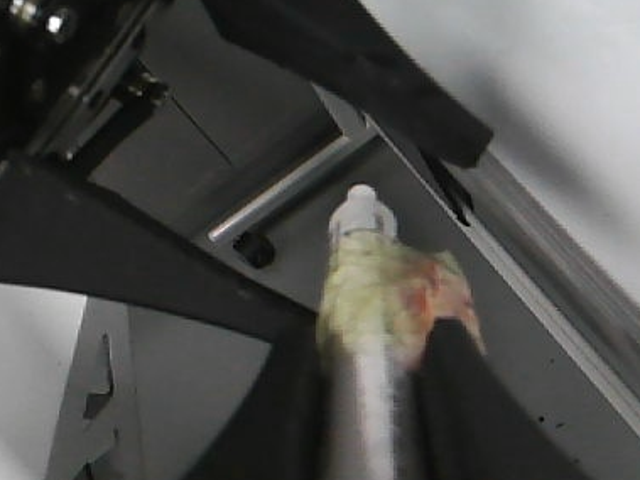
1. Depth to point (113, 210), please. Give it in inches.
6.9 inches
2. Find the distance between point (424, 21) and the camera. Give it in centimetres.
32.5 centimetres
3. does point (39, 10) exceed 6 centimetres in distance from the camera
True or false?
true
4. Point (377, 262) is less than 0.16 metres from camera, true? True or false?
true
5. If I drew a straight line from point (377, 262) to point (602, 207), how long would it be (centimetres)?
16.1 centimetres
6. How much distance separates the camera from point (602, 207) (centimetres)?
26.3 centimetres
